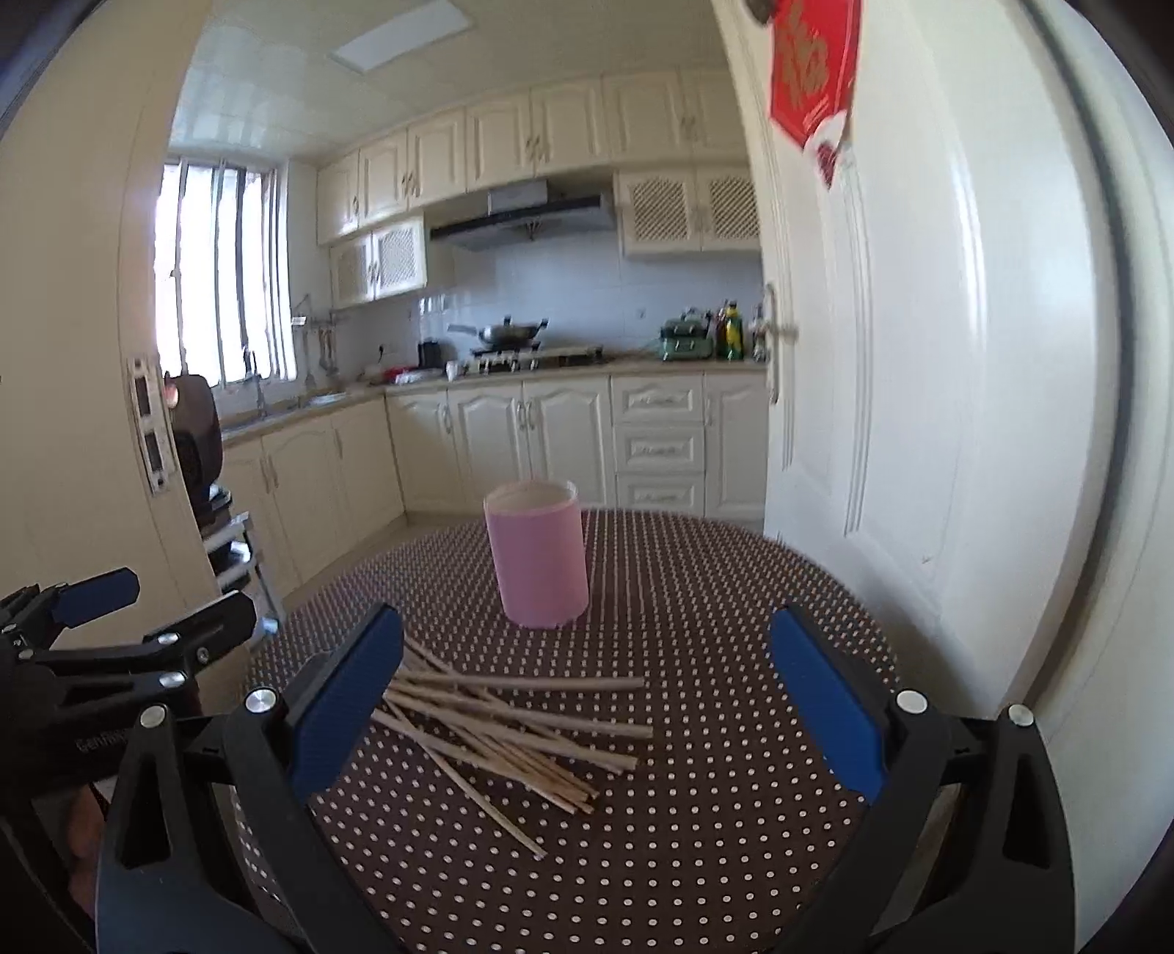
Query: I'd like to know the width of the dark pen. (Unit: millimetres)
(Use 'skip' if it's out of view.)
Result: skip
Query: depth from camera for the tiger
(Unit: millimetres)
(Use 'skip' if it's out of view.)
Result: skip
Query: Roughly how long would you say the tall pink cylindrical cup is? (Unit: millimetres)
(Use 'skip' if it's out of view.)
Result: ~131 mm
